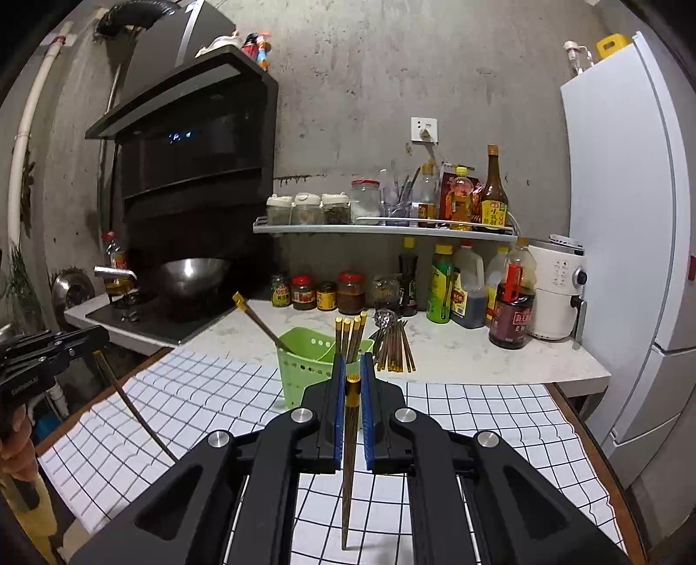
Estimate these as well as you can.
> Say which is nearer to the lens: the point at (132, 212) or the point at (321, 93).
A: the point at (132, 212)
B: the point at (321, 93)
B
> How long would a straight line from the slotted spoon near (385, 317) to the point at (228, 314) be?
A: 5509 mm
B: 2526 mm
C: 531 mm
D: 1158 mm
C
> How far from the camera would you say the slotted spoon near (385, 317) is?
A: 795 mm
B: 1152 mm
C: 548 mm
A
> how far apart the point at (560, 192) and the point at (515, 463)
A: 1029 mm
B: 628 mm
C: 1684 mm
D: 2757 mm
A
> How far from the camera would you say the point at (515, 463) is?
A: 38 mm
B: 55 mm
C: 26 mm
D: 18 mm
B
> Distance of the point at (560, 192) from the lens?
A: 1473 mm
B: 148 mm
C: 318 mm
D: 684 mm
D
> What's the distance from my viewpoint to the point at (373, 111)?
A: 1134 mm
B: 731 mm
B
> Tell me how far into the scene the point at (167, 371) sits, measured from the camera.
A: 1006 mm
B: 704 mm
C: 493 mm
C
